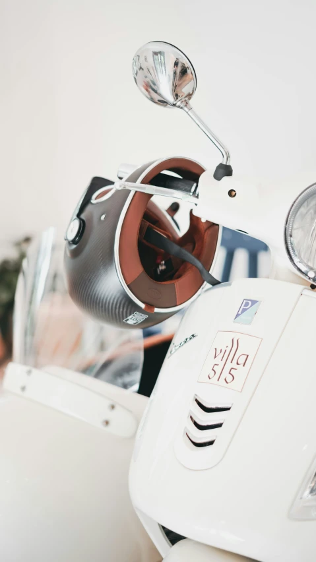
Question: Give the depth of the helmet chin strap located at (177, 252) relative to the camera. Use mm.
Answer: Around 1062 mm.

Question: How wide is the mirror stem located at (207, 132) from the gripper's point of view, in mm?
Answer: Around 9 mm.

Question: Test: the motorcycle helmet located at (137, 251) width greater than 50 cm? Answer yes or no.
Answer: No.

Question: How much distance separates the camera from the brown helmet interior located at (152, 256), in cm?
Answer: Around 116.3 cm.

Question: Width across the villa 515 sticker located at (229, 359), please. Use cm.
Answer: Around 7.5 cm.

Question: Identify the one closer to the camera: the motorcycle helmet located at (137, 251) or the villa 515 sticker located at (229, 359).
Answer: The villa 515 sticker.

